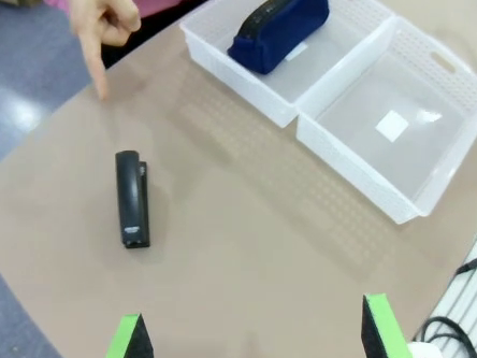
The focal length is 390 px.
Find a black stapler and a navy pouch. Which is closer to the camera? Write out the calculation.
Black stapler: pixel (132, 199), depth: about 46.0 cm
Navy pouch: pixel (279, 25), depth: about 54.3 cm
Depths: 46.0 < 54.3
Closer: black stapler
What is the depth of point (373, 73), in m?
0.594
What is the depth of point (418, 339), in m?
0.573
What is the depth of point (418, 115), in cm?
56.8
